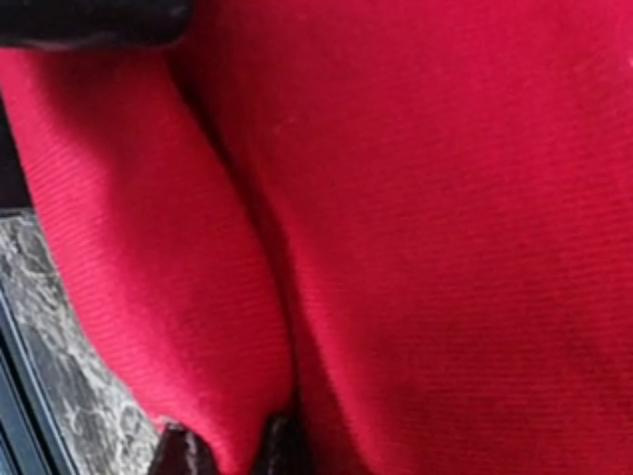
Measured from the camera, the spot at pixel (192, 452) is 6.9 cm away.
The camera sees the spot at pixel (226, 156) at a depth of 8.0 cm.
Measured from the camera, the spot at pixel (570, 404) is 6.0 cm away.
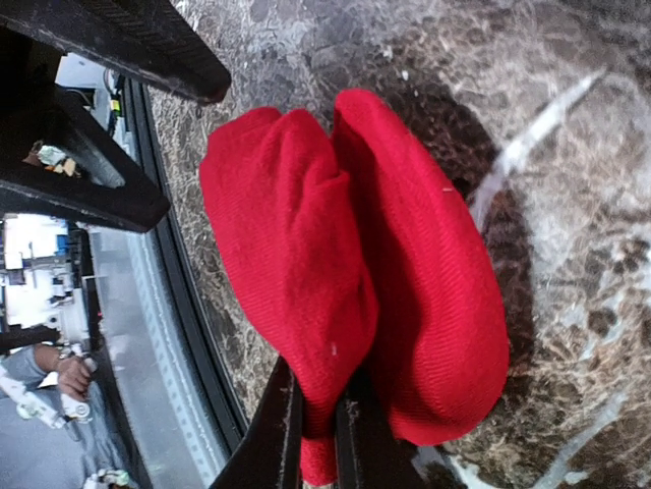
Measured from the camera, the spot at pixel (114, 448) is 69.5 cm away.
The camera sees the spot at pixel (387, 349) at a depth of 7.2 cm.
Measured from the camera, the spot at pixel (49, 96) is 9.0 cm away.
